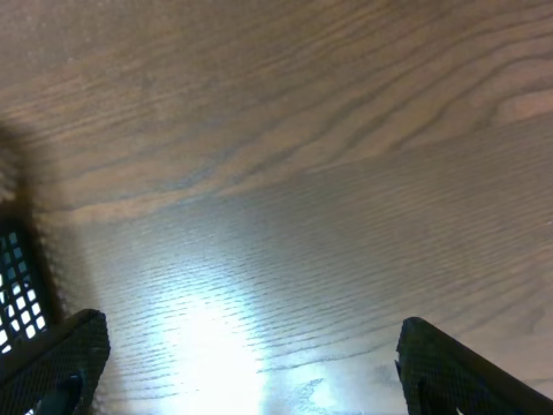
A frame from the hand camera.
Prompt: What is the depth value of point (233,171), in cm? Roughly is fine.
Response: 30 cm

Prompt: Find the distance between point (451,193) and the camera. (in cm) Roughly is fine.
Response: 31 cm

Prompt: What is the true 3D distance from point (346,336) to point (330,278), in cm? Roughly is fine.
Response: 5 cm

